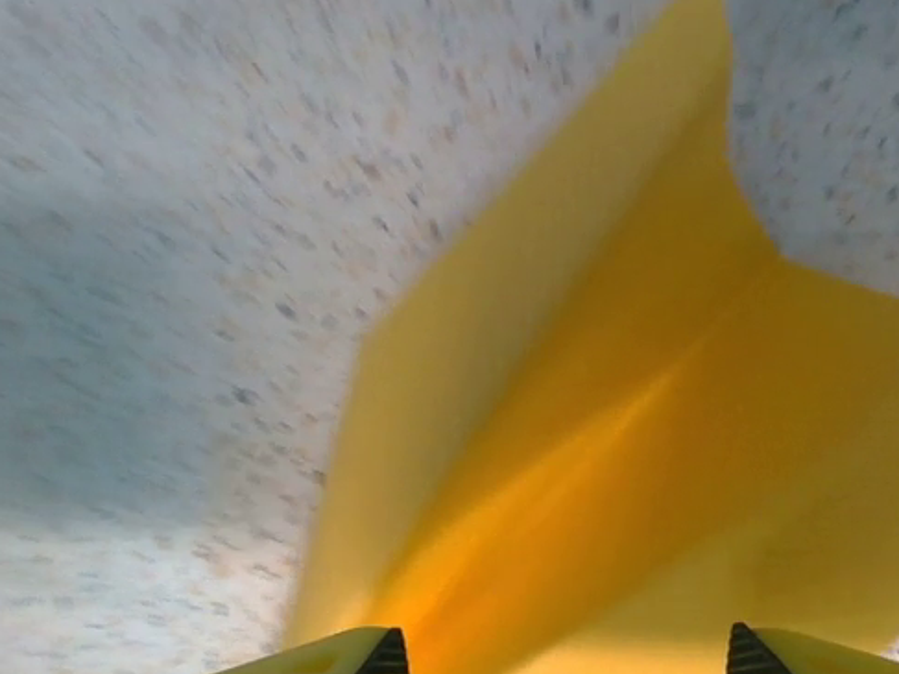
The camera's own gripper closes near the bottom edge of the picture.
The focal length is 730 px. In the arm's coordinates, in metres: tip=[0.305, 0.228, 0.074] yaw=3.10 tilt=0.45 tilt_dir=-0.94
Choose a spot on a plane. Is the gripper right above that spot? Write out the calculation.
Plane: at (702, 444)
Going straight down, the gripper lands at: (655, 521)
Gap right in the picture ~ 0.009 m
Gap up in the picture ~ 0.017 m
Picture right, in the arm's axes = (cos(yaw), sin(yaw)) = (cos(3.10), sin(3.10)) = (-0.999, 0.042)
Picture up, in the arm's axes = (-sin(yaw), cos(yaw)) = (-0.042, -0.999)
Move = gap right * picture right + gap up * picture up = 0.009 * (-0.999, 0.042) + 0.017 * (-0.042, -0.999) = (-0.010, -0.017) m
New position = tip + move = (0.305, 0.228) + (-0.010, -0.017) = (0.295, 0.211) m
Length of the move = sqrt((-0.010)**2 + (-0.017)**2) = 0.01972 m
Lined up (within 0.02 m)? 0.01972 < 0.02, so yes
